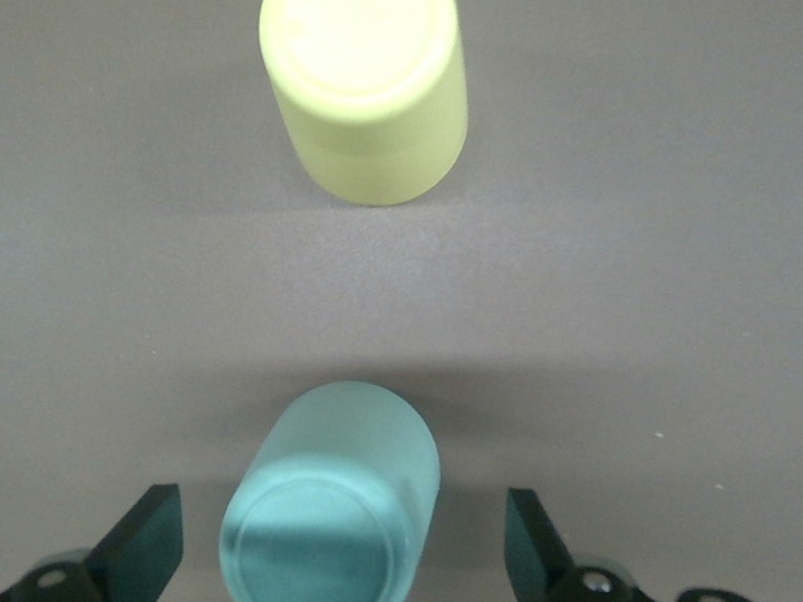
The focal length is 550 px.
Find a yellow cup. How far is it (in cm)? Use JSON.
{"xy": [358, 32], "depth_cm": 15.3}
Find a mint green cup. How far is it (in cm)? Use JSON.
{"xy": [330, 512], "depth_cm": 15.4}
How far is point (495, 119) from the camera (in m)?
0.233
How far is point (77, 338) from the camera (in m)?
0.242
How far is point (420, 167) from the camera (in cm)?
20.6
